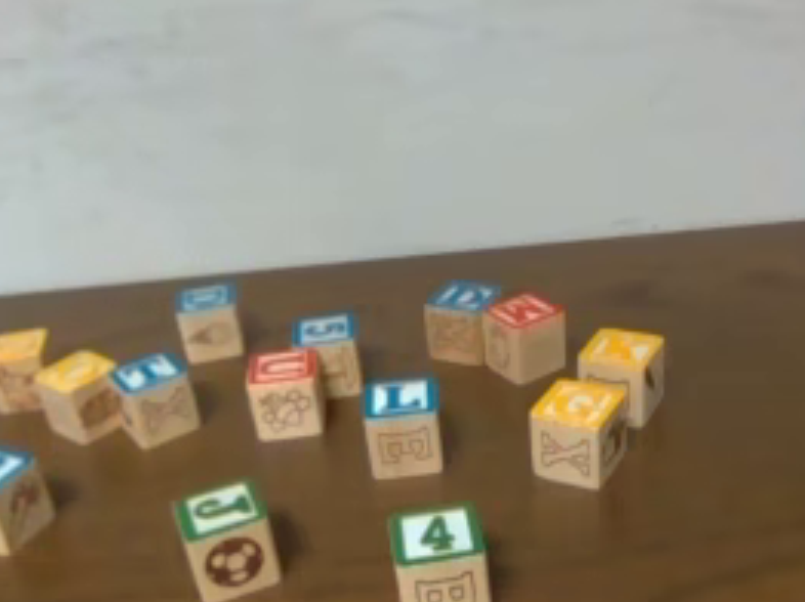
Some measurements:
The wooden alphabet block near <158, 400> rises 0.03 m from the table.
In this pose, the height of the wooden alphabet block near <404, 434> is 0.03 m.
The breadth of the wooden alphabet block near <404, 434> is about 0.03 m.
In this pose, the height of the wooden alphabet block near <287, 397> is 0.03 m.
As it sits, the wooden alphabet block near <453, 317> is 0.03 m tall.
